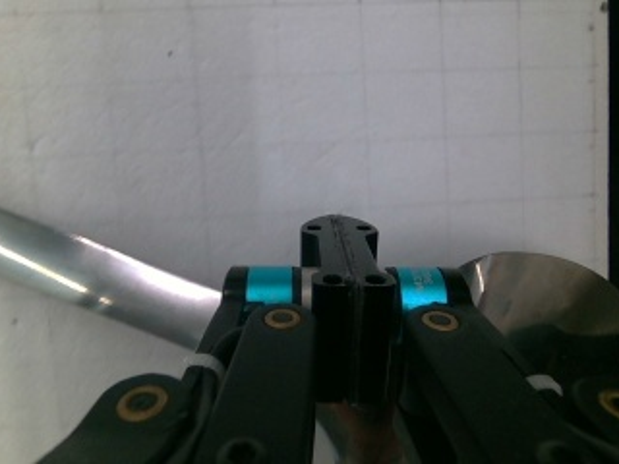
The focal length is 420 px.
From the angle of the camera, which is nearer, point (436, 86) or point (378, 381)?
point (378, 381)

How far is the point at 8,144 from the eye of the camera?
0.371ft

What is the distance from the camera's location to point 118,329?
121mm

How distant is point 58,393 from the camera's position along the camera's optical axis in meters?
0.121

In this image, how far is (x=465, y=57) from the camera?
12.4 cm

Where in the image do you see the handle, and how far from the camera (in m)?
(60,263), 0.111 m

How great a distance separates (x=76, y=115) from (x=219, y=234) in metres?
0.052

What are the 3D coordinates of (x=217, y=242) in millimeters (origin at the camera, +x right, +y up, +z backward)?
(-27, -3, -122)

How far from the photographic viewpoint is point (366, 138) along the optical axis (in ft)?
0.404

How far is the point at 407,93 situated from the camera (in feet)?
0.404

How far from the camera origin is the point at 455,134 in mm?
126

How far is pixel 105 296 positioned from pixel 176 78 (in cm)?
6.4

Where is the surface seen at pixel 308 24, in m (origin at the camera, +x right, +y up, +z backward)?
(0.000, 0.059, -0.118)

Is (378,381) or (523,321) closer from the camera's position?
(378,381)

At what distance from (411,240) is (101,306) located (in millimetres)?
92

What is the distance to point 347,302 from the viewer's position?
0.067 m

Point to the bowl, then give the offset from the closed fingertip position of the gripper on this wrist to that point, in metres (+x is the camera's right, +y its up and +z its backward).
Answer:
(550, 312), offset (0.058, -0.015, -0.001)

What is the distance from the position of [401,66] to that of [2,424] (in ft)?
0.518
